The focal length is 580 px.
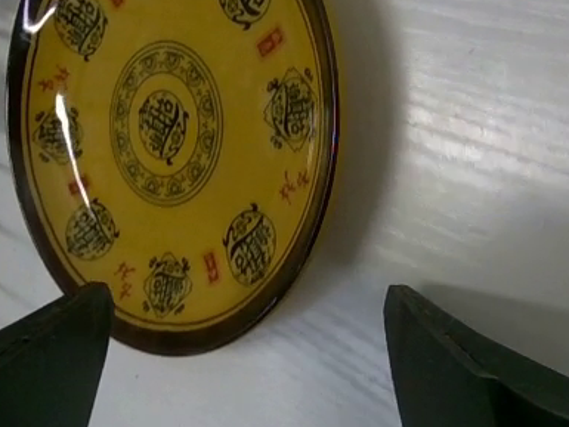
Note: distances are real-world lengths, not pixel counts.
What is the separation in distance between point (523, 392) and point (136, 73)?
162 millimetres

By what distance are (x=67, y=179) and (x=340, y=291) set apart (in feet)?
0.399

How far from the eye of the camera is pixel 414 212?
0.482ft

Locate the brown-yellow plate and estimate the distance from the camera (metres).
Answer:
[175,110], 0.189 metres

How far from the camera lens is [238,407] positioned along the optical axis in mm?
190

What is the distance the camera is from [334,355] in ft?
0.543

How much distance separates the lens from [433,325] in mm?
110

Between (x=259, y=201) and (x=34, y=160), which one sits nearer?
(x=259, y=201)

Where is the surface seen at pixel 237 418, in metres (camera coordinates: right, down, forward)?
(-0.016, 0.068, 0.191)

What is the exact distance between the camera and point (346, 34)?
6.03 inches

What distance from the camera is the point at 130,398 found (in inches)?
8.78

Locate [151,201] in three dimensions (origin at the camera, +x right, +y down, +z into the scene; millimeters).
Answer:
(-46, -4, 200)

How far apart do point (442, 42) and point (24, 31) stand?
0.520 feet

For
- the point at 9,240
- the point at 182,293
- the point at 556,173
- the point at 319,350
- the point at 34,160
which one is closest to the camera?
the point at 556,173

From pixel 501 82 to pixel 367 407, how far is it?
92mm

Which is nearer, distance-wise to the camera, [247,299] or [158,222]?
[247,299]

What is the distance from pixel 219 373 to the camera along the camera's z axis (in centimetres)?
19.3

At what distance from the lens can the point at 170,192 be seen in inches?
7.63
